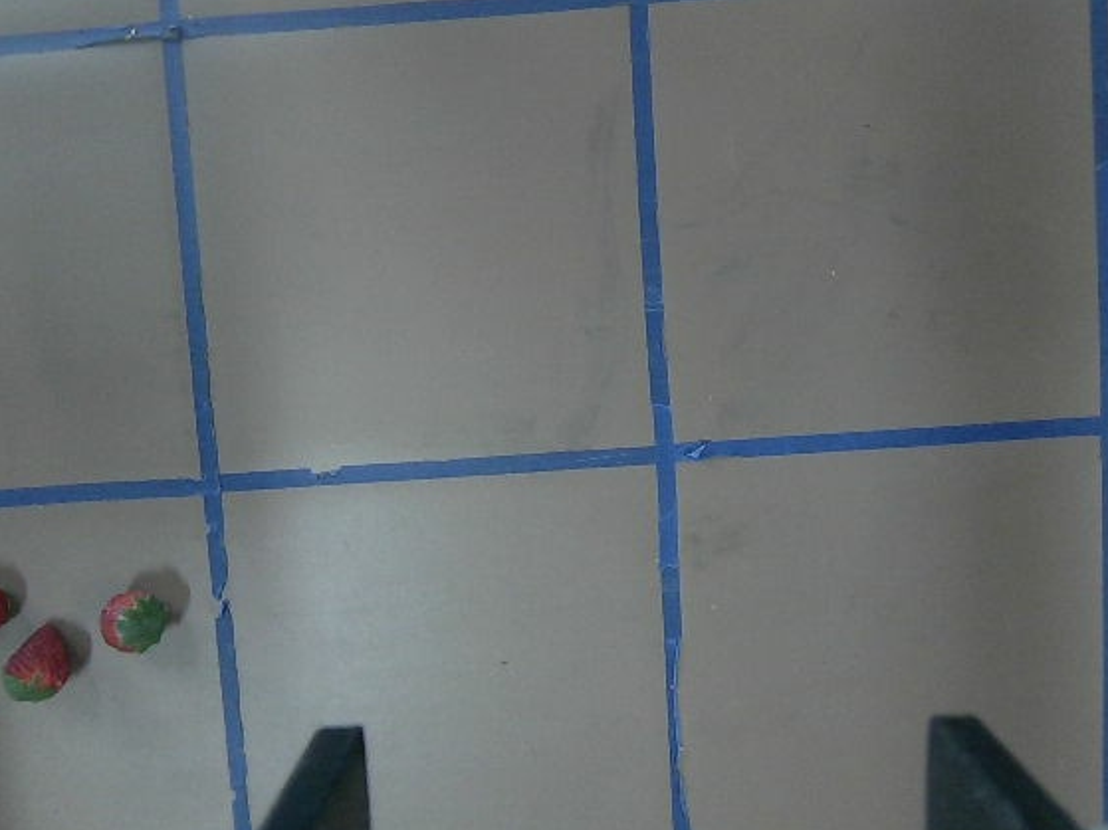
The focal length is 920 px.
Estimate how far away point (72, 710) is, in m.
0.503
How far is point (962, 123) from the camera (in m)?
0.469
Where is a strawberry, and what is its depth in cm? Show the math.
Pixel: (38, 670)
Opposite edges: (19, 648), (59, 688)
Size in the image = sqrt((59 - 19)**2 + (688 - 648)**2) = 57 px
Physical size ~ 3.0 cm
Distance from the camera = focal length * physical size / size in the image = 920 * 3.0 / 57 = 48.4 cm
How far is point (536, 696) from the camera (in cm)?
49.9
